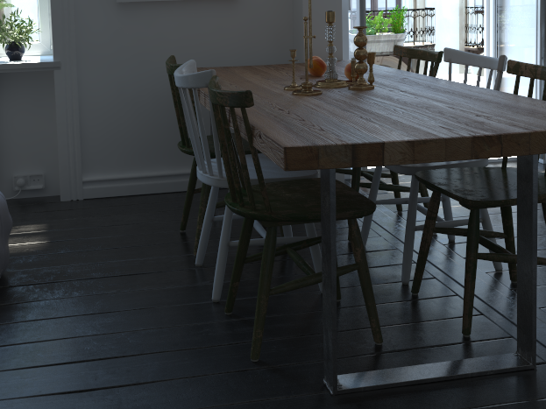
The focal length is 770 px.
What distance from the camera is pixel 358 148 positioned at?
1977 mm

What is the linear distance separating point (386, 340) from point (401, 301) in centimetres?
32

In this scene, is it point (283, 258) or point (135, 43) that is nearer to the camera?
point (283, 258)

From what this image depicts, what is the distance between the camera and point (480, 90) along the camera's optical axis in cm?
287

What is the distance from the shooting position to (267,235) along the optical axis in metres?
2.40

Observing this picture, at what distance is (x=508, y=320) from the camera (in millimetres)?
2702

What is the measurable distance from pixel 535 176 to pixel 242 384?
1.01 meters

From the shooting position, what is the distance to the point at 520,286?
2386 millimetres

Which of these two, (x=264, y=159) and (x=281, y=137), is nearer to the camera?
(x=281, y=137)

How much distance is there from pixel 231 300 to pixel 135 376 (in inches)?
19.5

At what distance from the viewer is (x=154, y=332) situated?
2625 millimetres

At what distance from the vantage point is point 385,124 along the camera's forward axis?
7.34 ft

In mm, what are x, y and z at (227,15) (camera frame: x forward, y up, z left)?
(4196, 1046, 250)

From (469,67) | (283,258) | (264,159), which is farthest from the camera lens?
(469,67)

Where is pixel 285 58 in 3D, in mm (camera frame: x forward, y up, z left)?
(4343, 827, -73)

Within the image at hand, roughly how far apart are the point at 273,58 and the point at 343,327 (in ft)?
6.82

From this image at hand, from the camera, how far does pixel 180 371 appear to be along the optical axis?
2373mm

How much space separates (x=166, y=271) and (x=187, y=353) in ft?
2.35

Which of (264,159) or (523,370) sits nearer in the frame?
(523,370)

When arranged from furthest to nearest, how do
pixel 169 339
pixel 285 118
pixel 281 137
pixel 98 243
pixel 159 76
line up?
pixel 159 76 → pixel 98 243 → pixel 169 339 → pixel 285 118 → pixel 281 137

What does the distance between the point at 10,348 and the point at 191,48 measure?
2164mm

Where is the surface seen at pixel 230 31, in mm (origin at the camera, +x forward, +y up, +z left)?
(4227, 957, 231)

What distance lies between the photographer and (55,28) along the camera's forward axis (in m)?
3.96
